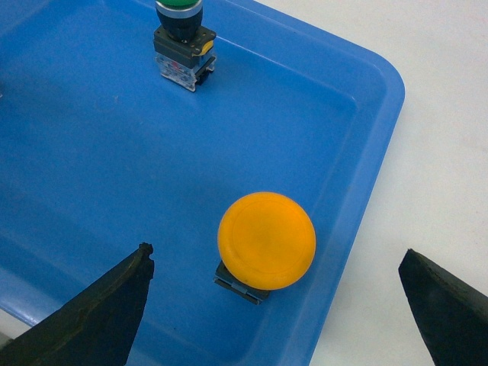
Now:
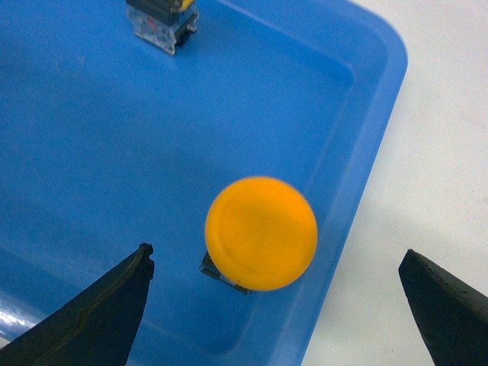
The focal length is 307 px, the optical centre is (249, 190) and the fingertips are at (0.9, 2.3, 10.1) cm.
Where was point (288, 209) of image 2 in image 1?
[291, 219]
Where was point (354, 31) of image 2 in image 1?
[355, 67]
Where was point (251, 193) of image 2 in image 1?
[257, 205]
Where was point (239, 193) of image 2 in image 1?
[247, 205]
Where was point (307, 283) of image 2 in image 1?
[312, 295]
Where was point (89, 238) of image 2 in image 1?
[116, 252]
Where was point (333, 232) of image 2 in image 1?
[336, 248]
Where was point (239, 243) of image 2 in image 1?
[247, 247]
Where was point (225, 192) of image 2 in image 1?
[235, 204]
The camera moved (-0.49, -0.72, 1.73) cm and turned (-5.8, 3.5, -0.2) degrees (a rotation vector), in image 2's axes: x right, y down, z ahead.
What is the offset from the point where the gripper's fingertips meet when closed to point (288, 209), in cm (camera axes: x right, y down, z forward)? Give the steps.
Match in image 1: (291, 219)
Lens distortion: small
With the camera's turn undone = (291, 219) rotated by (5.8, -3.5, 0.2) degrees = (272, 188)
Shift in y = 188 - 209 = -21 px
Pixels from centre = 188 - 190 = -2 px
Depth = (focal length · move down - pixels from centre · move ahead) / shift = (307 · (-0.72) - (-2) · 1.73) / (-21) = (-221.04 - (-3.46)) / (-21) = -217.58 / (-21) = 10.4 cm
Right of the camera = (x - centre x) · depth / focal length = (288 - 249) · 10.4 / 307 = 1.3 cm
Down from the camera = (y - centre y) · depth / focal length = (209 - 190) · 10.4 / 307 = 0.6 cm
From the fingertips = (right, down, depth) - fingertips = (1.3, 0.6, 10.4) - (0.9, 2.3, 10.1) = (0.4, -1.7, 0.3) cm
Between the fingers? maybe
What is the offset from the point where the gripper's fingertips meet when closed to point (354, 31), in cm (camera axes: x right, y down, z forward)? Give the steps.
Match in image 1: (355, 67)
Lens distortion: small
With the camera's turn undone = (355, 67) rotated by (5.8, -3.5, 0.2) degrees = (339, 32)
Shift in x = 339 - 354 = -15 px
Pixels from centre = 339 - 249 = 90 px
Depth = (focal length · move right - pixels from centre · move ahead) / shift = (307 · (-0.49) - 90 · 1.73) / (-15) = (-150.43 - 155.7) / (-15) = -306.13 / (-15) = 20.4 cm
Right of the camera = (x - centre x) · depth / focal length = (354 - 249) · 20.4 / 307 = 7.0 cm
Down from the camera = (y - centre y) · depth / focal length = (31 - 190) · 20.4 / 307 = -10.6 cm
From the fingertips = (right, down, depth) - fingertips = (7.0, -10.6, 20.4) - (0.9, 2.3, 10.1) = (6.1, -12.9, 10.3) cm
Between the fingers? no
